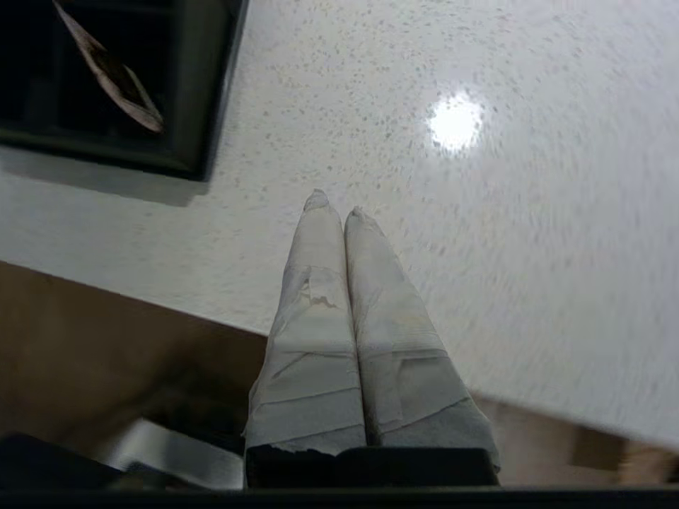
Query: Determine whether the point at pixel 109,75 is positioned at a distance of less than 11 centimetres from the camera. Answer yes or no.
Result: no
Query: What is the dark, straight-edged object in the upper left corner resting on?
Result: The white speckled surface
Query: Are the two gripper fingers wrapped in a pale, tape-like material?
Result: Yes, both fingers are wrapped in a pale, tape-like material.
Query: Depth of the spot at pixel 133,350 from the viewer, in cm?
Result: 118.6 centimetres
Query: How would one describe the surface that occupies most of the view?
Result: It is a glossy, white, speckled tabletop or countertop.
Query: Depth reading at the spot at pixel 99,139, in cm?
Result: 28.6 centimetres
